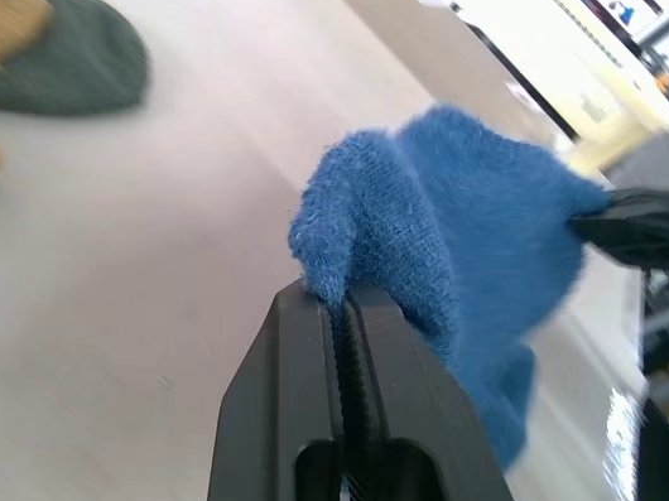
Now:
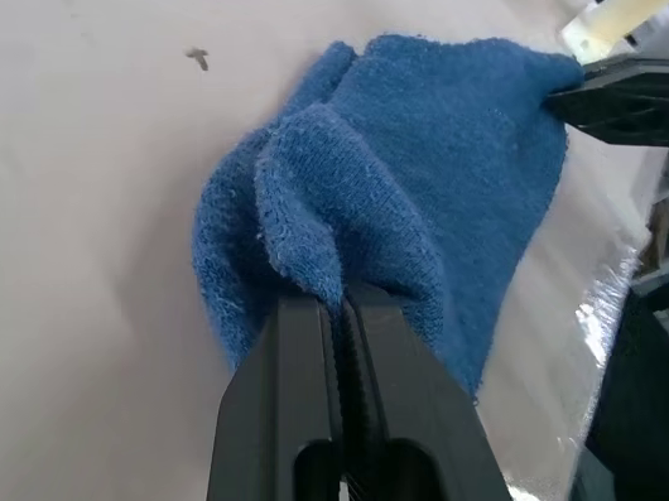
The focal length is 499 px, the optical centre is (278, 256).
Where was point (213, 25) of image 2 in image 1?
hidden
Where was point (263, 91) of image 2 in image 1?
hidden
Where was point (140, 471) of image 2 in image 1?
out of view
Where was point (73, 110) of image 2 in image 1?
hidden
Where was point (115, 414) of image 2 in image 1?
out of view
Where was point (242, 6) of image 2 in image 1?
hidden
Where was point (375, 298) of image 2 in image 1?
on the gripper
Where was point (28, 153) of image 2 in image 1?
hidden
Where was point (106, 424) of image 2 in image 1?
out of view
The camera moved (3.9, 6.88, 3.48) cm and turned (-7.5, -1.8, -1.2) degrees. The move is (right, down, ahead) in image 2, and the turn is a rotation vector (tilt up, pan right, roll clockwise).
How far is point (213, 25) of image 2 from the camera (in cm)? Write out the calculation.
Match in image 1: hidden, so can't triangulate
Depth by eye ≈ 15.9 cm
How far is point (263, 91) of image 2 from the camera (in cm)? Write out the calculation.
Match in image 1: hidden, so can't triangulate
Depth by eye ≈ 15.9 cm
